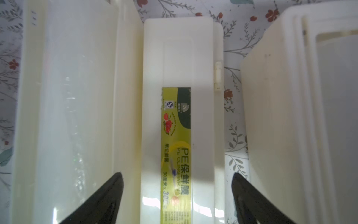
Robot, how far are your fingertips from the lid at (181, 58) in inches?
4.2 inches
